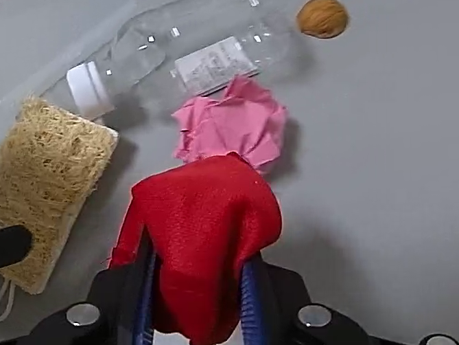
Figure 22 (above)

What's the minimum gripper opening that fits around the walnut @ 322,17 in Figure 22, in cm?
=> roughly 3.2 centimetres
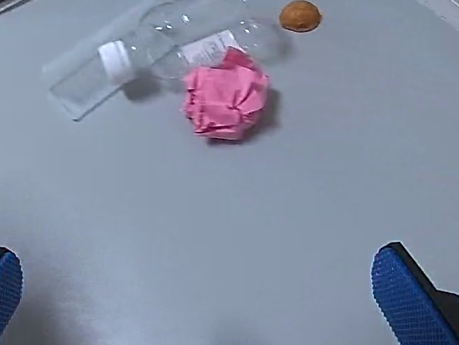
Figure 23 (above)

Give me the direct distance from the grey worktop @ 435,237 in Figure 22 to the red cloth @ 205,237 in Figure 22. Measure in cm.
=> roughly 17.0 centimetres
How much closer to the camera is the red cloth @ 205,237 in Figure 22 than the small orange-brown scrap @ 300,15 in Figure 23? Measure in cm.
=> 25.2 centimetres
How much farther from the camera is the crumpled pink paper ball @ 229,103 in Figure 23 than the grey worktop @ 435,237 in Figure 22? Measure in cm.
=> 7.5 centimetres
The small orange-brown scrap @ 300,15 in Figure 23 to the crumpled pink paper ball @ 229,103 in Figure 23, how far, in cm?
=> roughly 12.6 centimetres
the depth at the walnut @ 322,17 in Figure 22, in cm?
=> roughly 26.9 centimetres
